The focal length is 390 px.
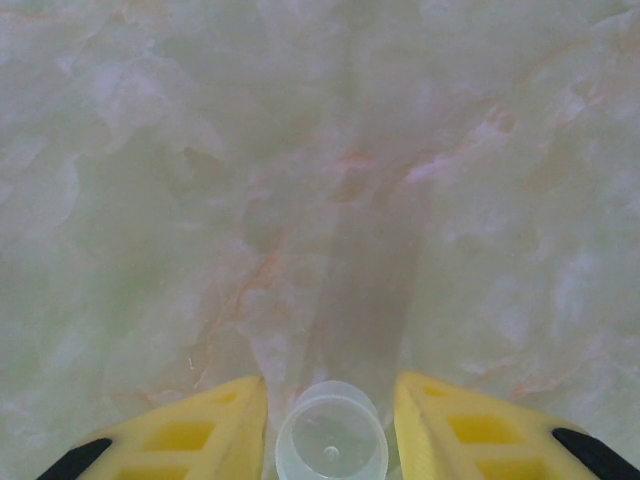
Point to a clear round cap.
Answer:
(331,437)

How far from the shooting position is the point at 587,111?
126 mm

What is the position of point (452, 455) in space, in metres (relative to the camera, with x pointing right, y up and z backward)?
(0.019, -0.032, -0.058)

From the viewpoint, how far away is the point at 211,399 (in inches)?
3.11

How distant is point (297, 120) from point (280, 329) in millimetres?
69

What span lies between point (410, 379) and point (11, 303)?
0.124 metres

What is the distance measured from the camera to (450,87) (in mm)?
131

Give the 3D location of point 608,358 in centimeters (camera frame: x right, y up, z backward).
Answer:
(8.0, -3.3, -10.8)

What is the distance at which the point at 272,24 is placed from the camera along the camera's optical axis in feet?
0.464

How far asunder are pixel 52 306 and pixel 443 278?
0.399 feet

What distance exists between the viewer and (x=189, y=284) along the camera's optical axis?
0.395 feet

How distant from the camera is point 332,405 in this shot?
0.360 ft

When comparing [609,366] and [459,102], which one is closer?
[609,366]

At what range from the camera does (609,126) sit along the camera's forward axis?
0.409 feet

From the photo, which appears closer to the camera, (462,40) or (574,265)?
(574,265)

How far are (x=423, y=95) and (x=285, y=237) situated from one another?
2.64 inches

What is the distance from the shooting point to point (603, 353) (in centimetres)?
10.9
